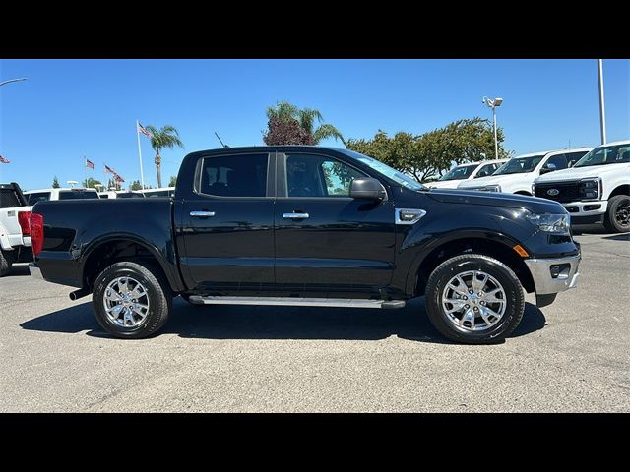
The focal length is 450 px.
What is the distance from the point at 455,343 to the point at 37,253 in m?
4.46

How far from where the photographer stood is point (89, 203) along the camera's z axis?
4.82 m

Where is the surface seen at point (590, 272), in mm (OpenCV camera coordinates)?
(4192, 562, 6820)

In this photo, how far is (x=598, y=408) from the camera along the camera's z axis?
2.90 meters

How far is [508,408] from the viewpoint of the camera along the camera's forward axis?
9.70ft

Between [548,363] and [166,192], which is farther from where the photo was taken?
[166,192]

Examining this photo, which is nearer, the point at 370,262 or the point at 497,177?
the point at 370,262

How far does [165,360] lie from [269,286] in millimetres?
1177

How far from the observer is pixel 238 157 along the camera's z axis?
15.5 ft

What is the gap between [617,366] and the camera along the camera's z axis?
11.5 ft

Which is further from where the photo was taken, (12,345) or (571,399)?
(12,345)

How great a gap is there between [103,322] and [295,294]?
2.10 meters

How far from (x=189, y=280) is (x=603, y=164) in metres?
10.7

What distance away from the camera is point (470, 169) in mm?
16203

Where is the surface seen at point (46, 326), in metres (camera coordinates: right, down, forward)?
(-3.23, 1.10, 5.39)

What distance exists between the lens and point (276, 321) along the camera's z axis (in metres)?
5.21

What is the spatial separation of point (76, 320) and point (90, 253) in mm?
1370

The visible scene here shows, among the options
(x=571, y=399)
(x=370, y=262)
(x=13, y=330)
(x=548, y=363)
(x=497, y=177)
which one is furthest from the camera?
(x=497, y=177)

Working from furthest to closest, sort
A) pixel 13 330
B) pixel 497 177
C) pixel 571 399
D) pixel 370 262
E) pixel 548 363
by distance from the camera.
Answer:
pixel 497 177
pixel 13 330
pixel 370 262
pixel 548 363
pixel 571 399

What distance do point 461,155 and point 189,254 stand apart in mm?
36926

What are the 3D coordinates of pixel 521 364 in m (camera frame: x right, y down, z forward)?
(1.68, 1.05, 3.64)

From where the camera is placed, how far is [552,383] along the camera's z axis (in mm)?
3273

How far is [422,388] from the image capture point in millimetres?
3279
